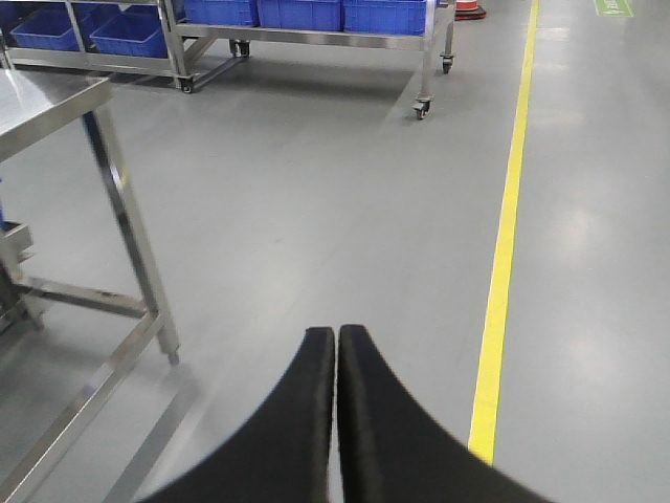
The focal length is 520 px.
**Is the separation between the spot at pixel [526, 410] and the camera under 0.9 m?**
No.

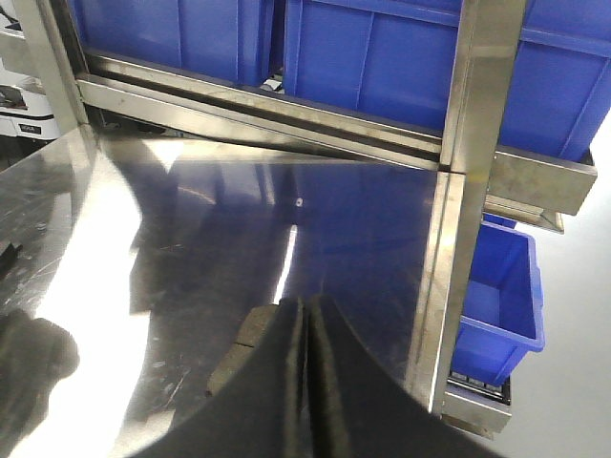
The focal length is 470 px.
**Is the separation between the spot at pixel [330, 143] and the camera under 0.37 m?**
No.

